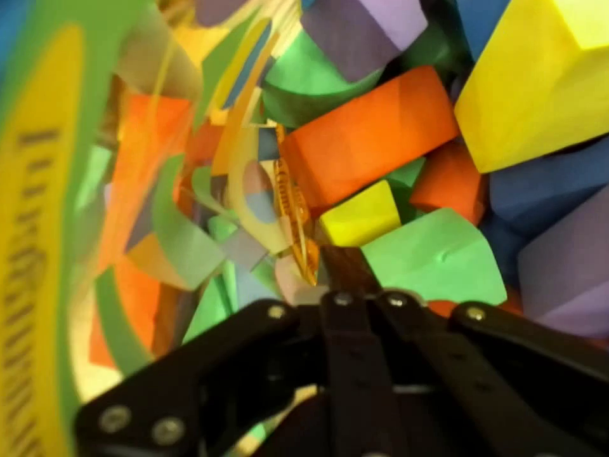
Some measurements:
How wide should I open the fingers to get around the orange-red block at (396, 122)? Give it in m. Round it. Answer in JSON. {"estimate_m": 0.04}
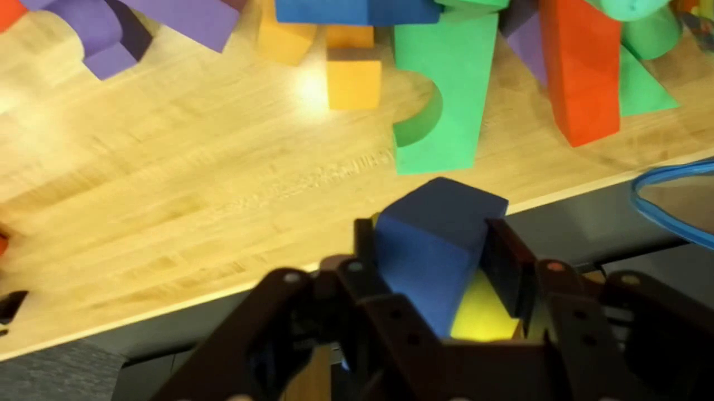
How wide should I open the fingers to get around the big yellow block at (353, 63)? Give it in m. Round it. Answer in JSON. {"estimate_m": 0.04}
